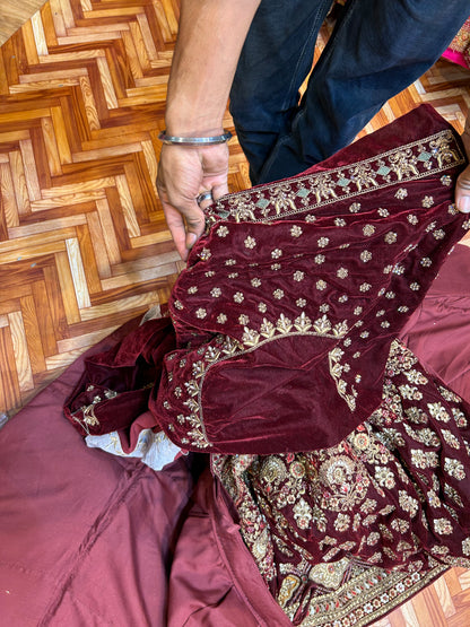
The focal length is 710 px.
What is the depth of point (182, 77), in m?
0.652
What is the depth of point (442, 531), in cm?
81.7
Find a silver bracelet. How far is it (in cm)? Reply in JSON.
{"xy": [194, 139], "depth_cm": 67.8}
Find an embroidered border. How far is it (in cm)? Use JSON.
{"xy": [341, 182], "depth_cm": 69.7}
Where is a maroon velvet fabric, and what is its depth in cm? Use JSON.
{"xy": [310, 294], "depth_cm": 71.7}
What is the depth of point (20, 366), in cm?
100.4
